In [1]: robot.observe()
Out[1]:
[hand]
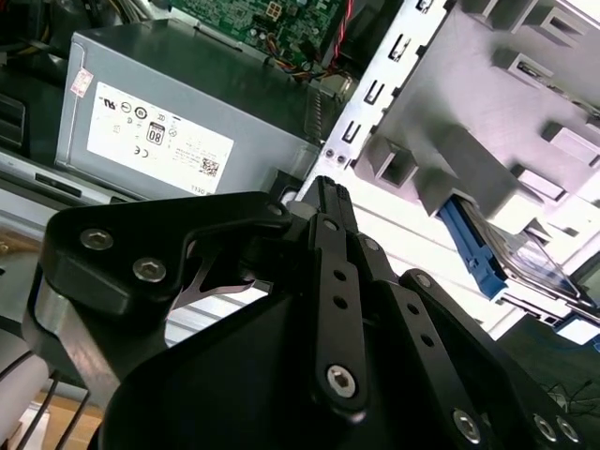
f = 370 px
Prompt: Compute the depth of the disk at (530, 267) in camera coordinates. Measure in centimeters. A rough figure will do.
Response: 28 cm.

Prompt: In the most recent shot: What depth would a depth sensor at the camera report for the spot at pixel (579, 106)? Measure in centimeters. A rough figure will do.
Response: 33 cm.

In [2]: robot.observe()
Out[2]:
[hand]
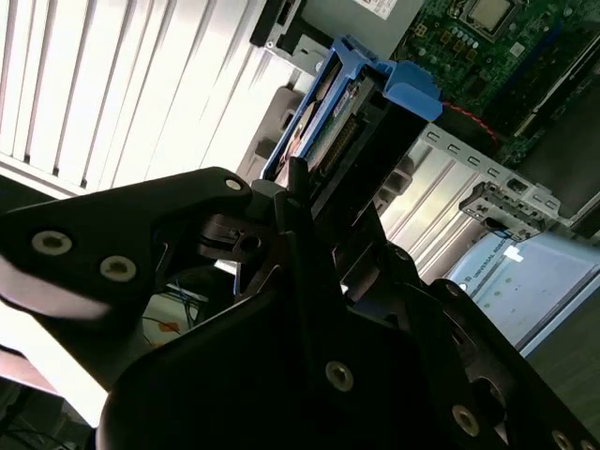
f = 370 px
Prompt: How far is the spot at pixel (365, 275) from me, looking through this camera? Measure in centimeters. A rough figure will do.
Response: 13 cm.

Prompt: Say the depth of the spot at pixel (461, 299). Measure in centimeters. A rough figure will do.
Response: 12 cm.

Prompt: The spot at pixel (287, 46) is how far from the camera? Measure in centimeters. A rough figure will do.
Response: 28 cm.

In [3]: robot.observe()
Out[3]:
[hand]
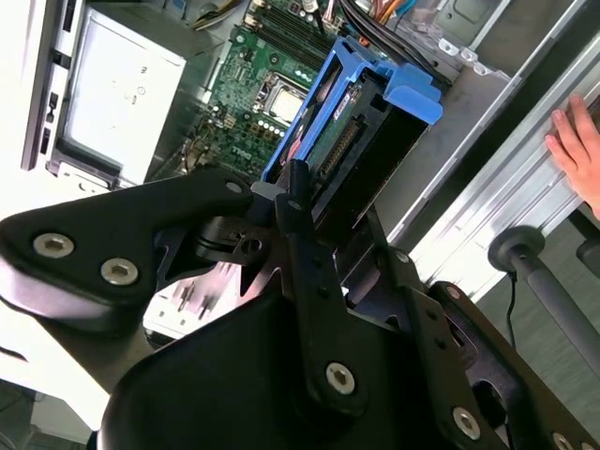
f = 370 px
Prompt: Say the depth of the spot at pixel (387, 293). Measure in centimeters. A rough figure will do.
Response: 11 cm.

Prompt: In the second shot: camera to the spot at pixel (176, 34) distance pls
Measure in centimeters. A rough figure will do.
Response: 43 cm.

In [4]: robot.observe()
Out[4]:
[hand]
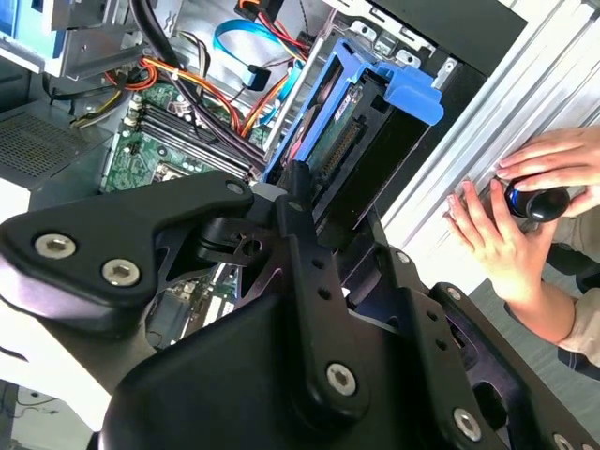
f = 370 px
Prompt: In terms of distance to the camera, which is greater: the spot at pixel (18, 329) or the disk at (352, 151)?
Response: The disk at (352, 151).

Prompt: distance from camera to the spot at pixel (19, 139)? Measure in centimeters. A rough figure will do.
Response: 35 cm.

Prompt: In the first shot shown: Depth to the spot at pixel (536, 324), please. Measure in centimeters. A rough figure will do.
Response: 156 cm.

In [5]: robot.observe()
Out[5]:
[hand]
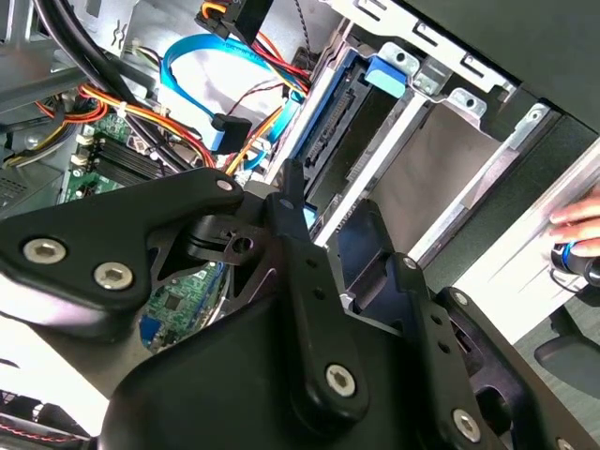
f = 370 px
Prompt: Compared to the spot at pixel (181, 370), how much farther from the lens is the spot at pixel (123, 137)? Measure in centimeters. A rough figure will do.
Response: 25 cm.

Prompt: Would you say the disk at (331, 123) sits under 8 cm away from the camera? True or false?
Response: False.

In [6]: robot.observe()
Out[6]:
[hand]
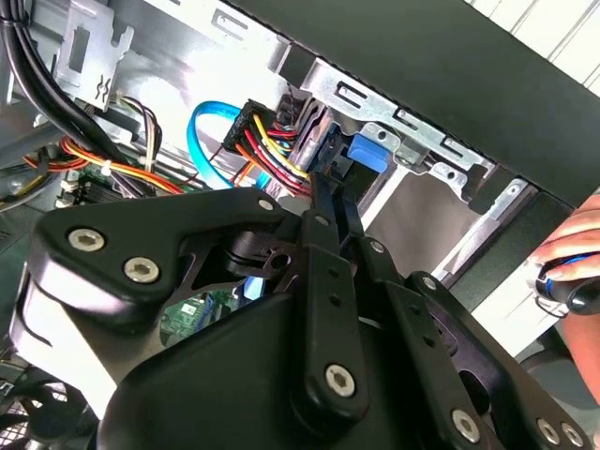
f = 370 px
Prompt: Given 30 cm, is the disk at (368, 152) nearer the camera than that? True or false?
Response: True.

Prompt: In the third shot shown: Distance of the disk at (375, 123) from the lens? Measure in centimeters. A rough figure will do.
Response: 13 cm.

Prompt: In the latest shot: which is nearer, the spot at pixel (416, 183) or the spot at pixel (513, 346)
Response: The spot at pixel (416, 183).

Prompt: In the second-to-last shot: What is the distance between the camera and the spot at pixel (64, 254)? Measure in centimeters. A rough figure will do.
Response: 7 cm.

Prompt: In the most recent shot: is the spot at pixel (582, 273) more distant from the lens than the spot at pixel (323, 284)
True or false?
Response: True.

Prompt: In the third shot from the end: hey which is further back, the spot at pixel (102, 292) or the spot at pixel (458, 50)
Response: The spot at pixel (458, 50).

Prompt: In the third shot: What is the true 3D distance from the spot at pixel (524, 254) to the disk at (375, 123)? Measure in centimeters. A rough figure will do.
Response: 51 cm.

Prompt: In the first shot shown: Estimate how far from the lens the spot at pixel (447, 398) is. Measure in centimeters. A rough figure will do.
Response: 7 cm.

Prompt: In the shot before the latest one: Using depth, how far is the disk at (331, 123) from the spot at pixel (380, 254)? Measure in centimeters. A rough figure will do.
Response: 7 cm.

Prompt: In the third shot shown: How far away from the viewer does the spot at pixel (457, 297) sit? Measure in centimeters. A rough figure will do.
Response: 12 cm.

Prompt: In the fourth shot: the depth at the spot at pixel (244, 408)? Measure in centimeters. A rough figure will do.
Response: 6 cm.

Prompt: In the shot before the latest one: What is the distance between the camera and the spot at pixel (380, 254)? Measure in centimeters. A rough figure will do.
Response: 13 cm.

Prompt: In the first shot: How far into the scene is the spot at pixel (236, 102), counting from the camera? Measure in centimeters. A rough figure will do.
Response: 20 cm.

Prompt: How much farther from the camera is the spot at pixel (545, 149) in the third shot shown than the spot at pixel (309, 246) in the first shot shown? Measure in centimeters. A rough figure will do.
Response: 38 cm.

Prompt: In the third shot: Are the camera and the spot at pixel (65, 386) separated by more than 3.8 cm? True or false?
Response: True.

